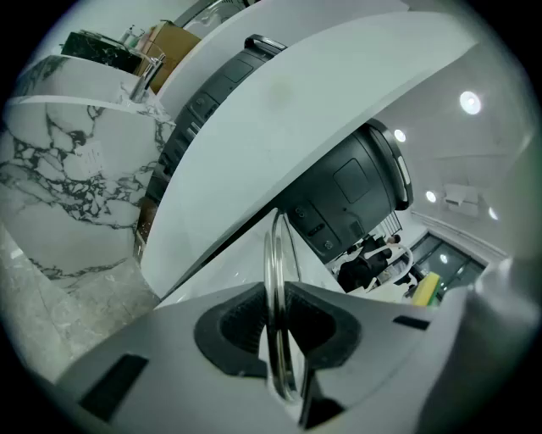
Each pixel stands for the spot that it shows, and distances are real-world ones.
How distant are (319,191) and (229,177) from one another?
14.58 inches

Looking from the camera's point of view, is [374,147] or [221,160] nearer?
[221,160]

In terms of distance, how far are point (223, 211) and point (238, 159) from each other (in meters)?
0.111

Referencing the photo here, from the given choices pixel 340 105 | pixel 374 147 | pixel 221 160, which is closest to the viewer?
pixel 340 105

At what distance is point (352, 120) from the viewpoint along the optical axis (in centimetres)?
16.8

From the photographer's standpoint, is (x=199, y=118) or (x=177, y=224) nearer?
(x=177, y=224)

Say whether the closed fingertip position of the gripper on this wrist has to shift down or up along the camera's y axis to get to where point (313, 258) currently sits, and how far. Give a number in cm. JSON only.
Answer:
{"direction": "down", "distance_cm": 9.9}

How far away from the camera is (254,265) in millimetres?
212

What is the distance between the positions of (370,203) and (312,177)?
292 mm

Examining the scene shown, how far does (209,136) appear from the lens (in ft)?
0.755

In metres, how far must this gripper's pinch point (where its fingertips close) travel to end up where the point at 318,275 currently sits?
0.370

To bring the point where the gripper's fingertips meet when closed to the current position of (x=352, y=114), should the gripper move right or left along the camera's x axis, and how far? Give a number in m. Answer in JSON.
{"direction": "right", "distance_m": 0.130}

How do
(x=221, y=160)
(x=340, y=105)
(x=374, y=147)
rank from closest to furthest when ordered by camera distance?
(x=340, y=105) < (x=221, y=160) < (x=374, y=147)

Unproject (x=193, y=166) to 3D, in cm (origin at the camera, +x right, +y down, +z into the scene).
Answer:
(-17.9, -11.4, 25.6)

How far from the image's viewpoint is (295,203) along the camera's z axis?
1.688ft

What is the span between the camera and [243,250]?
0.676ft

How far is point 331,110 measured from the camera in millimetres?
167

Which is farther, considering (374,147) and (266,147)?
(374,147)

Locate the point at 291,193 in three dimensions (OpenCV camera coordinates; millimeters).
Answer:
(83, -90, 505)

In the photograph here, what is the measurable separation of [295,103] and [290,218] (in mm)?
415

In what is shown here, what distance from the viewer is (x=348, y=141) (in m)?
0.409

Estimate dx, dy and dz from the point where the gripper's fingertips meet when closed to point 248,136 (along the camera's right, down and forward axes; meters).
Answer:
(-0.050, -0.200, 0.103)

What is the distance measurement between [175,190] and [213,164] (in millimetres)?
142

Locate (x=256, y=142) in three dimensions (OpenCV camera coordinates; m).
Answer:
(-0.028, -0.133, 0.212)

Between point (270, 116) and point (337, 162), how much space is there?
35.9 centimetres

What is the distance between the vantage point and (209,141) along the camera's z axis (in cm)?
23.3

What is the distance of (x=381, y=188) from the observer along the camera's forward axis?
0.445 m
